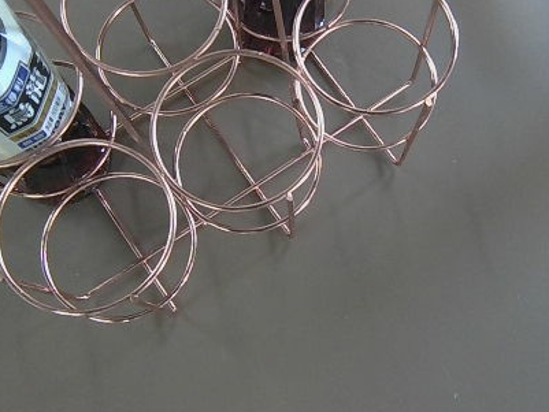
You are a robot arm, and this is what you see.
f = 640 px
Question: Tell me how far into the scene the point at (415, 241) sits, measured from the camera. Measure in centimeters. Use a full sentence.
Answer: Seen from the camera, the point at (415, 241) lies at a depth of 42 centimeters.

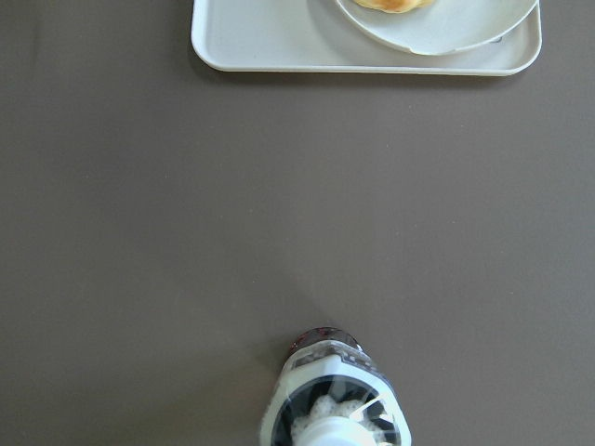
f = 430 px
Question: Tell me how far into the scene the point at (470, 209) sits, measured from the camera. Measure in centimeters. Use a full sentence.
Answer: Seen from the camera, the point at (470, 209) lies at a depth of 36 centimeters.

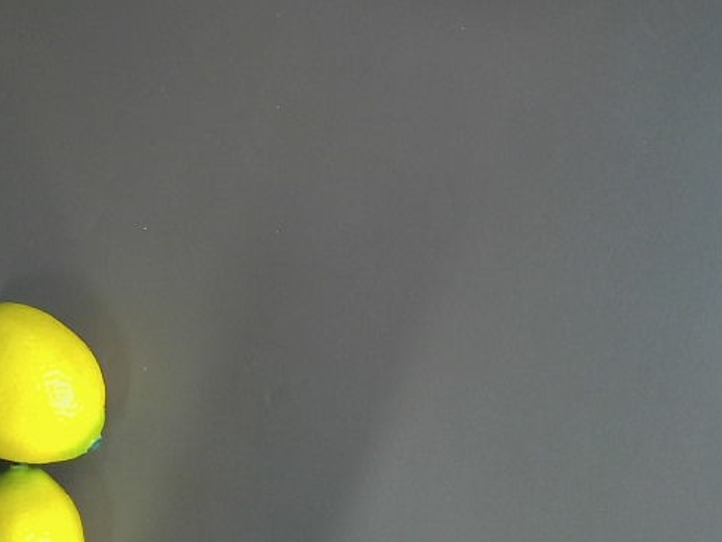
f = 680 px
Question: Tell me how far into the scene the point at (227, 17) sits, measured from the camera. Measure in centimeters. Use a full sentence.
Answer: Seen from the camera, the point at (227, 17) lies at a depth of 35 centimeters.

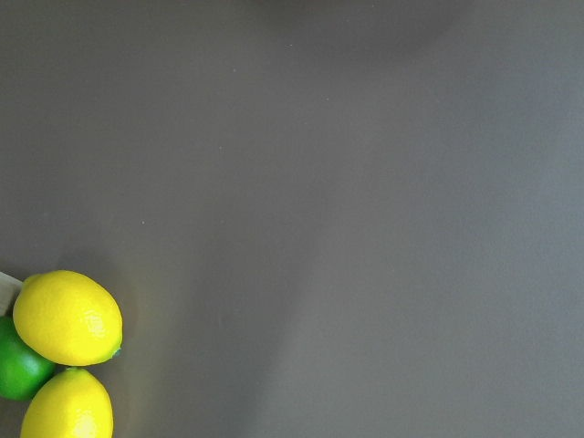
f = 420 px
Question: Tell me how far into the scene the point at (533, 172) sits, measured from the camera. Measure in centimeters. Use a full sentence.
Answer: Seen from the camera, the point at (533, 172) lies at a depth of 34 centimeters.

